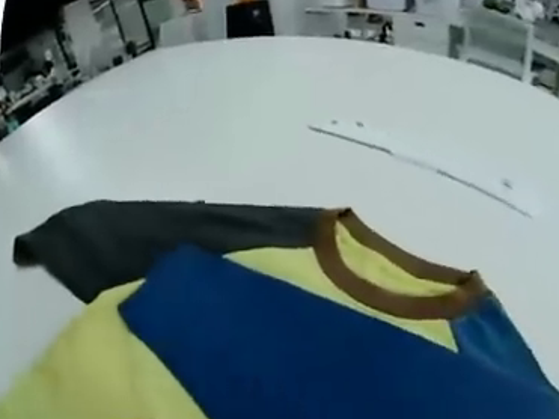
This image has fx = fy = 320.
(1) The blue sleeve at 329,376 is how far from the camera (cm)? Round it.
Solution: Around 17 cm.
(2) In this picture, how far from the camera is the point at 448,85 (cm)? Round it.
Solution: About 54 cm from the camera.
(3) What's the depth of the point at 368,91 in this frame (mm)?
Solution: I'd say 522 mm.
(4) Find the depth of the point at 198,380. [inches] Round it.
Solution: It's roughly 7 in from the lens.
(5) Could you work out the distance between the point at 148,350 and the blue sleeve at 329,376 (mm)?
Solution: approx 129 mm
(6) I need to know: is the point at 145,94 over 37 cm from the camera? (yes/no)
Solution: Yes
